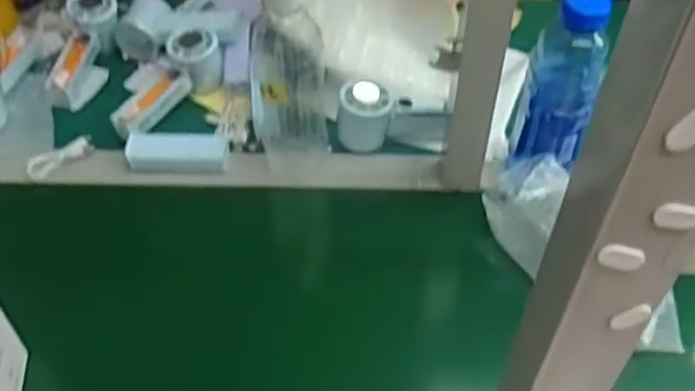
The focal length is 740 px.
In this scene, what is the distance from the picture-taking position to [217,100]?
0.841 meters

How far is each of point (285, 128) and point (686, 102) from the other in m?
0.590

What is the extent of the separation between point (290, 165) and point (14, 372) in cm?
33.5

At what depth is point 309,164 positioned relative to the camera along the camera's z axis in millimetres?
794

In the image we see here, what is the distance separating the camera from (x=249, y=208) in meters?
1.015

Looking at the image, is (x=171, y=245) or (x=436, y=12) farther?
(x=171, y=245)

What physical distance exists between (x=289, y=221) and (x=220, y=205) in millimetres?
207

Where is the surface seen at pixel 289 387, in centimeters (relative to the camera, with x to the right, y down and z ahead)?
(-7.8, 26.0, 99.6)

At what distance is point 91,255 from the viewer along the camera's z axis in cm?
94.4

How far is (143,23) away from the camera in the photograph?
0.872 m

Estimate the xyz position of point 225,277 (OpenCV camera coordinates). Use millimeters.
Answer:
(-167, 112, 1007)

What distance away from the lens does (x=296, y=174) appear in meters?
0.796

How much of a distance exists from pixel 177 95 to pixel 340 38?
7.63 inches

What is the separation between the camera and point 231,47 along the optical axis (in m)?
0.865

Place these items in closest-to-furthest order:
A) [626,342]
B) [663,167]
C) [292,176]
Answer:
[663,167] < [626,342] < [292,176]

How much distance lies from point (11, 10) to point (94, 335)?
1.393 feet

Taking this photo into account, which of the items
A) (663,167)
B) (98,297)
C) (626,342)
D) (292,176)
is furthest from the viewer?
(98,297)

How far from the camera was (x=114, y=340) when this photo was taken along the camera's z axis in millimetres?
950

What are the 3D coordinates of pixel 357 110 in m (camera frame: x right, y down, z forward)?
(0.010, -0.087, 0.754)

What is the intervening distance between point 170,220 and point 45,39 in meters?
0.273

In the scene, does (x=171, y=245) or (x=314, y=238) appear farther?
(x=171, y=245)

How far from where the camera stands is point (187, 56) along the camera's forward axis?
2.690 feet

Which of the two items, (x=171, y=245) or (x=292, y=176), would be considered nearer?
(x=292, y=176)
